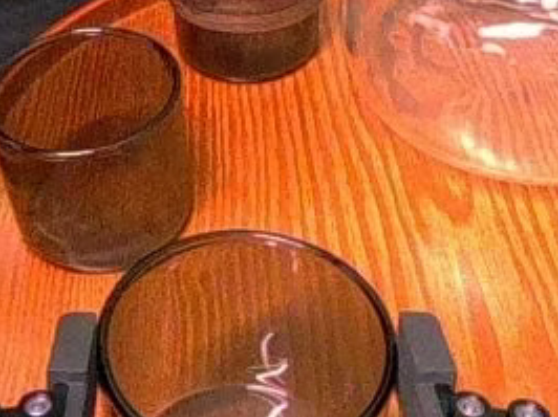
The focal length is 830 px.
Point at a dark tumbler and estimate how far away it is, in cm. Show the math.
Location: (80, 114)
Endpoints: (73, 30), (103, 269)
Size in the image = √((103 − 73)² + (269 − 30)²) = 241 px
Real size ≈ 8.6 cm
Distance from the camera = focal length × real size ÷ size in the image = 830 × 8.6 ÷ 241 = 29.6 cm
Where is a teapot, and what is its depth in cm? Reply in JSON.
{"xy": [546, 7], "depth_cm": 26.9}
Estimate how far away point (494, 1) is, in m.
0.276
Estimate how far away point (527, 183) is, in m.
0.296
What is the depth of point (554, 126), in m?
0.279
